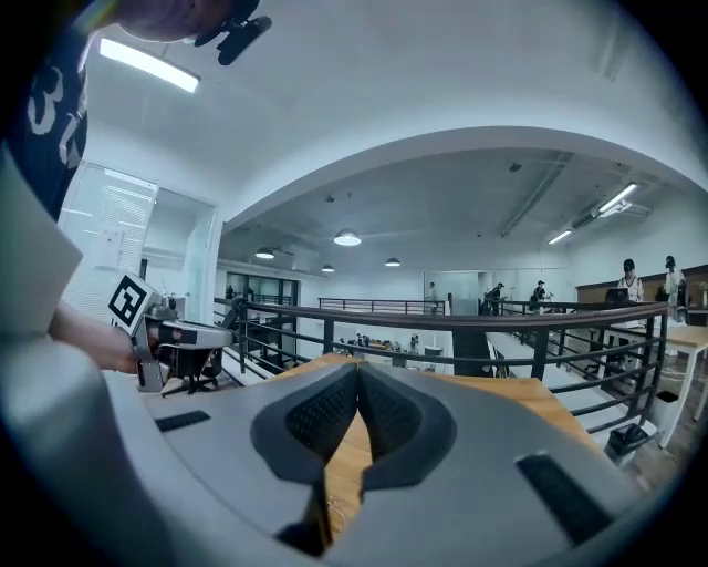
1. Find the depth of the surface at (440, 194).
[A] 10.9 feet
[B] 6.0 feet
A
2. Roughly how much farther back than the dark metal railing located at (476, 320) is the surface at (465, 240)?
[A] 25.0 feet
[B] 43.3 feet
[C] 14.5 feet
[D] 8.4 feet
C
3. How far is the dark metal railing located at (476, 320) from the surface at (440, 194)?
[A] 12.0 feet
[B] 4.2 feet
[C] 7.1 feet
A
